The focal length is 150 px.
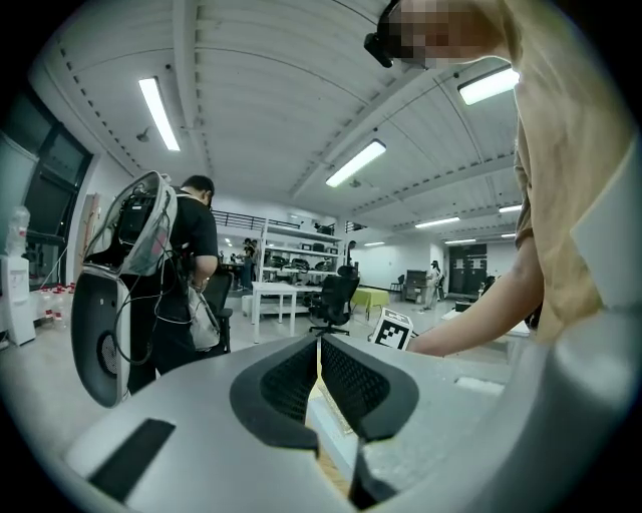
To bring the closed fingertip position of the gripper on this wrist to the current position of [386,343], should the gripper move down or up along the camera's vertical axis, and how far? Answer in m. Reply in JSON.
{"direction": "down", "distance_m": 0.107}

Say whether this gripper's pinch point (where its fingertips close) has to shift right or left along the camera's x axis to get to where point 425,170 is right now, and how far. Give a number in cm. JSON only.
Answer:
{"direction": "right", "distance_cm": 193.8}

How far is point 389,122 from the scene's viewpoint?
152.2 cm

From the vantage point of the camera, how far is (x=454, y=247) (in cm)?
528.7

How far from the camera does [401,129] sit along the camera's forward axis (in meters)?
1.591

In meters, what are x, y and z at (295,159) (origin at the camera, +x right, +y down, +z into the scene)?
(-0.519, -1.835, 2.516)

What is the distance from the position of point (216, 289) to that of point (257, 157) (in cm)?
253.3

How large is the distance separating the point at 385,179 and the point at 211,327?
362.0 cm

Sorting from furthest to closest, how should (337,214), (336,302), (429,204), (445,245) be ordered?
(445,245), (337,214), (429,204), (336,302)

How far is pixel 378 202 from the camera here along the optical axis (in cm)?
385.9

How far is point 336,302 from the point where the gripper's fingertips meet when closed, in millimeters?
2157

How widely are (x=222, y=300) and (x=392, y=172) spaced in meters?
3.372

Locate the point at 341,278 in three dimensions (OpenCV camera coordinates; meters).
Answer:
(0.263, 0.292, 2.154)

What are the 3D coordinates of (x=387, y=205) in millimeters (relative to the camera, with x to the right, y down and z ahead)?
(1688, -1367, 3684)

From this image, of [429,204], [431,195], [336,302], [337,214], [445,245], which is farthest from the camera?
[445,245]

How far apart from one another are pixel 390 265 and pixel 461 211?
10.595ft

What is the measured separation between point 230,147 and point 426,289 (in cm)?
687.5

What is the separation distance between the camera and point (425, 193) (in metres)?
2.830

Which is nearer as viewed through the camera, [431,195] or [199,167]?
[199,167]

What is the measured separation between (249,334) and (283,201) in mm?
3344

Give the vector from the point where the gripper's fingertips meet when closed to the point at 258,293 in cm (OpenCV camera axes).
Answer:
(-88.4, 42.4, 181.5)

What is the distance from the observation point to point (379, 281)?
6.137 m

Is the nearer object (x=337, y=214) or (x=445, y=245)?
(x=337, y=214)

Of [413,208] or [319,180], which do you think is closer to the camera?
[319,180]

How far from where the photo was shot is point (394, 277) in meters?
5.751

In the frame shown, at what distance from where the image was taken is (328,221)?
676.1cm

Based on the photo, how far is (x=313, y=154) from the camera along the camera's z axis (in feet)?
7.775
